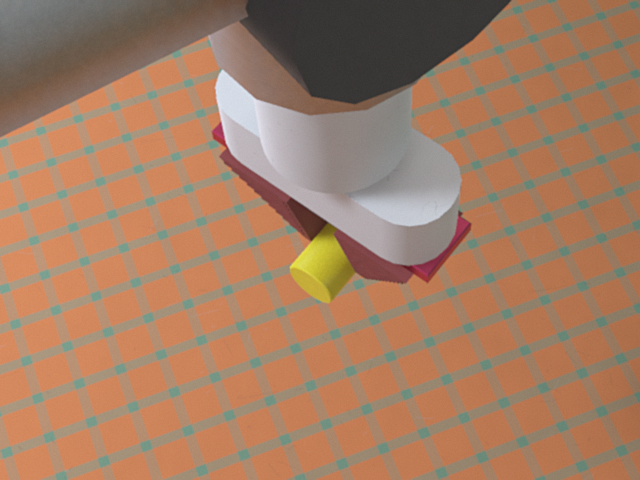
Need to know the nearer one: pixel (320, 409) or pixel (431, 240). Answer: pixel (431, 240)
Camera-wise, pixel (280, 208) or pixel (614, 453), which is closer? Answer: pixel (280, 208)
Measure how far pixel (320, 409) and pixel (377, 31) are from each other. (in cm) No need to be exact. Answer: 38
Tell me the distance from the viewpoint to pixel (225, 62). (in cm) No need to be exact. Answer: 33
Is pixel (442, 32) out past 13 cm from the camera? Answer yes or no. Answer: yes
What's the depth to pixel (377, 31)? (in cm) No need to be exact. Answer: 26
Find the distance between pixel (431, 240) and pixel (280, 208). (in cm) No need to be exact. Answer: 7
